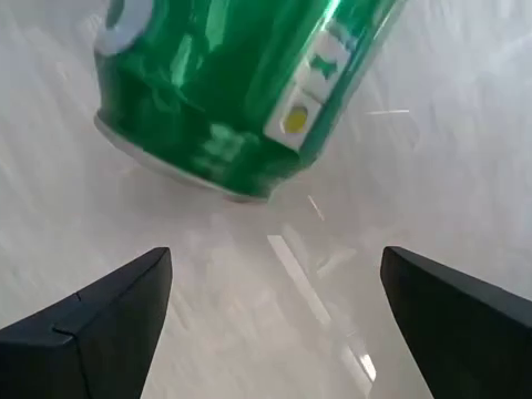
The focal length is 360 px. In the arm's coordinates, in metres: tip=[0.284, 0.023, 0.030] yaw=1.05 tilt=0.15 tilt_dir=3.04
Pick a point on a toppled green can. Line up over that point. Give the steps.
Toppled green can: at (241, 89)
Where the gripper would land: (277, 225)
Offset right in the image ≈ -0.010 m
Offset up in the image ≈ 0.048 m
Image right, in the arm's axes = (cos(yaw), sin(yaw)) = (cos(1.05), sin(1.05)) = (0.498, 0.867)
Image up, in the arm's axes = (-sin(yaw), cos(yaw)) = (-0.867, 0.498)
Move = offset right × image right + offset up × image up = -0.010 × (0.498, 0.867) + 0.048 × (-0.867, 0.498) = (-0.047, 0.015) m
Goal = tip + move = (0.284, 0.023) + (-0.047, 0.015) = (0.237, 0.038) m
Length of the move = √((-0.047)² + 0.015²) = 0.049 m
Lined up before the move (within 0.02 m)? 0.049 ≥ 0.02, so no
